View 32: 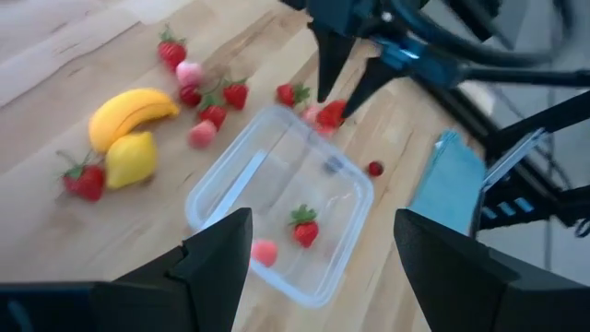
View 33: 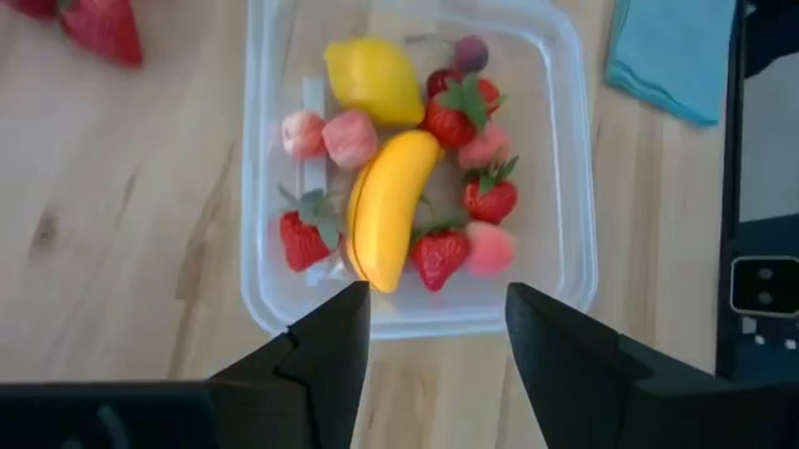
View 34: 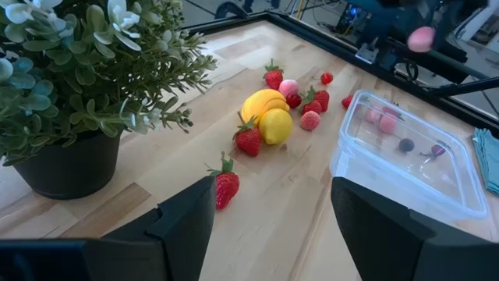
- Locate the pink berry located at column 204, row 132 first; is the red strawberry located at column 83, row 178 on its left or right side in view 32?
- Left.
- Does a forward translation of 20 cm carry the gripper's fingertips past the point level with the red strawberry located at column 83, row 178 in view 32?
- Yes.
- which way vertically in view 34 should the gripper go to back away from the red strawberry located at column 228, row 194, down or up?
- Up.
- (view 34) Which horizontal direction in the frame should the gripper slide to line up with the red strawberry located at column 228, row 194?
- Left.
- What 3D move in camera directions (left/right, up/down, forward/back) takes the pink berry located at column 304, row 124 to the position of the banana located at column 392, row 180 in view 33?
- Right: 5 cm; down: 3 cm; forward: 0 cm.
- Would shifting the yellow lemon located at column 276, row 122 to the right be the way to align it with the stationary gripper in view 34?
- No.
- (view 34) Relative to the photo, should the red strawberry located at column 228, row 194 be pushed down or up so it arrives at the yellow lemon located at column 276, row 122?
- Up.
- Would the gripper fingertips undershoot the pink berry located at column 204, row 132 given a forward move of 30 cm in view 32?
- No.
